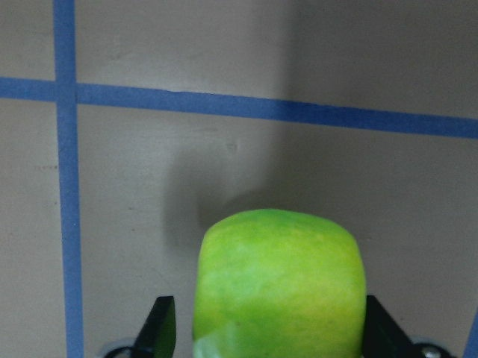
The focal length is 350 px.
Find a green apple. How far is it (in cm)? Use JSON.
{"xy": [281, 292], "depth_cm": 12.2}
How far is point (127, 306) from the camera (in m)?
0.20
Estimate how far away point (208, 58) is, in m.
0.16
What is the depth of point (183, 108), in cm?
17.0
